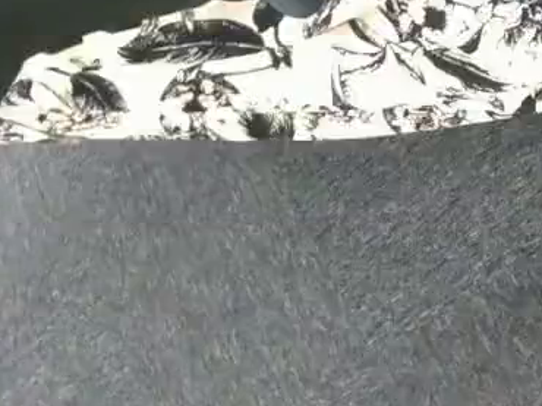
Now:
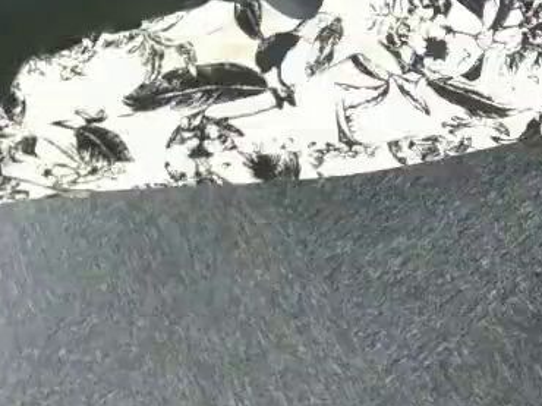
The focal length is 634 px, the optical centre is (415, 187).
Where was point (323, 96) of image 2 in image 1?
[319, 58]
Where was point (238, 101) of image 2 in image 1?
[234, 59]
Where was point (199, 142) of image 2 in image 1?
[194, 97]
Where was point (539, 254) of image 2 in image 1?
[527, 230]
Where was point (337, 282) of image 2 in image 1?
[327, 243]
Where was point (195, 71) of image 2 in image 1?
[192, 26]
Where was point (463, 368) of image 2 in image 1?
[444, 336]
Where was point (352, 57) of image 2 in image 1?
[350, 22]
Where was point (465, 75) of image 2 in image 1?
[462, 47]
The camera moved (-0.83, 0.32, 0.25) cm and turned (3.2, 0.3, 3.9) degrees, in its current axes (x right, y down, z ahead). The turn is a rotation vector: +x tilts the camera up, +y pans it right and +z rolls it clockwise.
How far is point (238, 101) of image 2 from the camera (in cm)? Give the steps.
Match in image 1: (234, 59)
Lens distortion: small
Without the rotation = (234, 59) rotated by (-3.2, -0.3, -3.9) degrees = (225, 108)
Parallax in x = 225 - 238 = -13 px
Pixels from centre = 225 - 415 = -190 px
Depth = (focal length * move right - pixels from centre * move ahead) / parallax = (634 * (-0.83) - (-190) * 0.25) / (-13) = (-526.22 - (-47.5)) / (-13) = -478.72 / (-13) = 36.8 cm
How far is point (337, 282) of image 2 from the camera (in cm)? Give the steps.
Match in image 1: (327, 243)
Lens distortion: small
Without the rotation = (327, 243) rotated by (-3.2, -0.3, -3.9) degrees = (328, 285)
Parallax in x = 328 - 337 = -9 px, too small to triangulate
Depth ~ 55.7 cm
